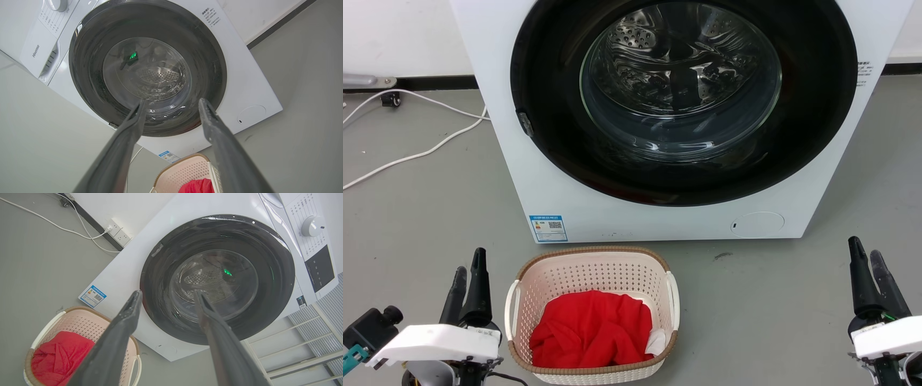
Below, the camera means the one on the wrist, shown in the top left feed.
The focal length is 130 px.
Estimate how far from the lens the basket seen at <185, 169> is. Answer in a sentence. Answer: From the viewpoint of this photo, the basket seen at <185, 169> is 587mm away.
What's the depth of pixel <242, 115> in this frame? Answer in a sentence. Answer: The range from the camera to pixel <242, 115> is 525mm.
Estimate, in the real 3D scene, the distance from the basket seen at <185, 169> to pixel <188, 93>. Answer in a sentence. Answer: The actual distance between the basket seen at <185, 169> and pixel <188, 93> is close to 360mm.
What's the camera depth reading for pixel <105, 33>? Answer in a sentence. Answer: The camera is separated from pixel <105, 33> by 351mm.
Tell me the distance from the viewpoint to pixel <149, 95>. Answer in a sentence. Answer: The camera depth at pixel <149, 95> is 533mm.
How far away does pixel <262, 85> sit from the point where this was shot? Answer in a sentence. Answer: From where the picture was taken, pixel <262, 85> is about 443mm away.
How long would a straight line from pixel <262, 85> to pixel <149, 95> be? Answer in a sentence. Answer: In the real scene, pixel <262, 85> and pixel <149, 95> are separated by 408mm, point to point.
